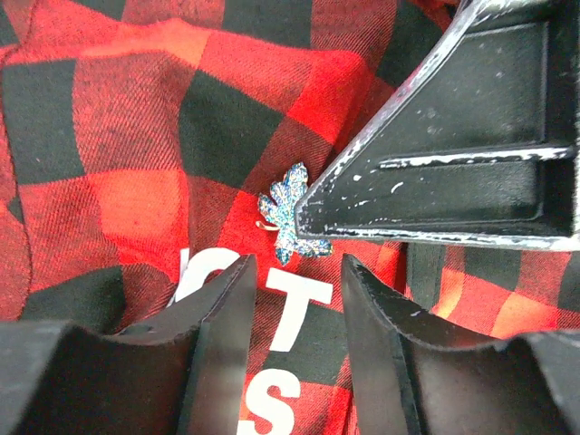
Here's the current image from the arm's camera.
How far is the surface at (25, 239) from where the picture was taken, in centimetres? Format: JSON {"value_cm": 11.9}
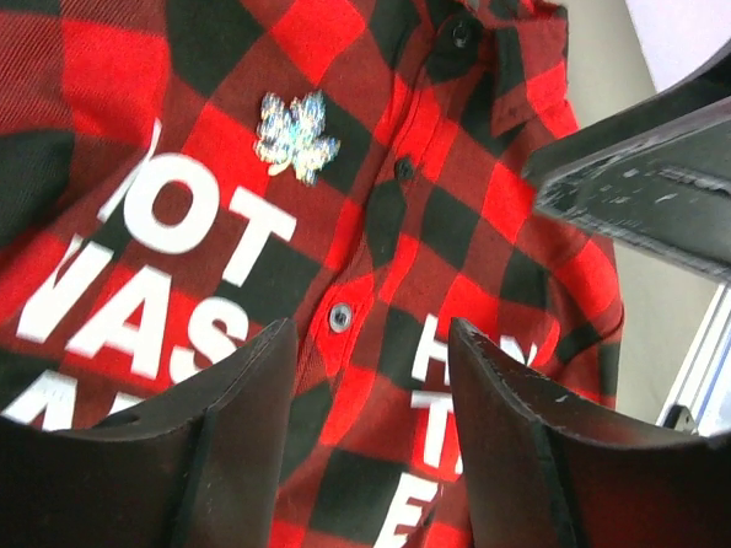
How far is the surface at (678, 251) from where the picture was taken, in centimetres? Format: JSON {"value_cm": 14.7}
